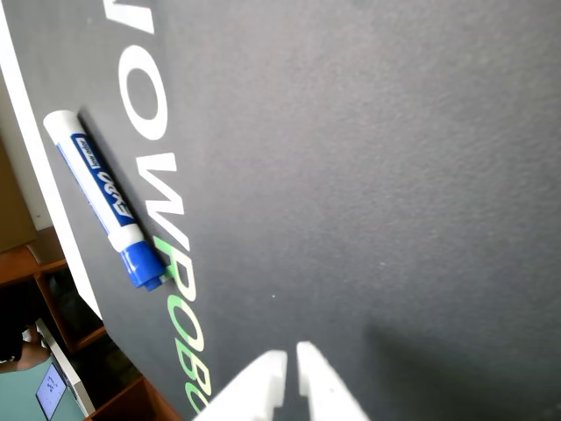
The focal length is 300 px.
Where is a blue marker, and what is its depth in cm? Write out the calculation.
Position in the image: (145, 269)
Edges: (56, 112), (155, 287)
Apparent size = sqrt((155 - 56)**2 + (287 - 112)**2) = 201 px
True size ~ 11.9 cm
Depth = focal length * true size / apparent size = 300 * 11.9 / 201 = 17.8 cm
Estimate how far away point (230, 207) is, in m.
0.119
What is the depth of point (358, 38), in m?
0.067
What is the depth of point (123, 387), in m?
1.857
